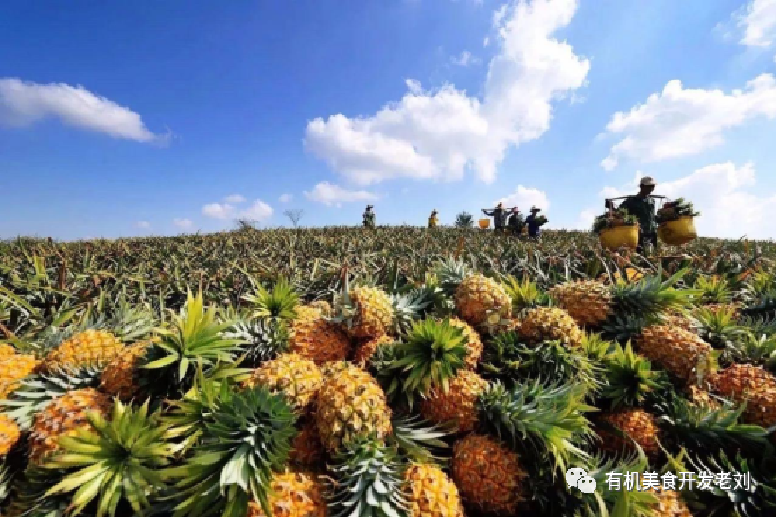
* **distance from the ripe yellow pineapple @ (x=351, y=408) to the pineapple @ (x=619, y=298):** 79 centimetres
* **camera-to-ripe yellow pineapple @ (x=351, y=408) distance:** 76 centimetres
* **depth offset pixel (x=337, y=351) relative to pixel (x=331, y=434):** 23 centimetres
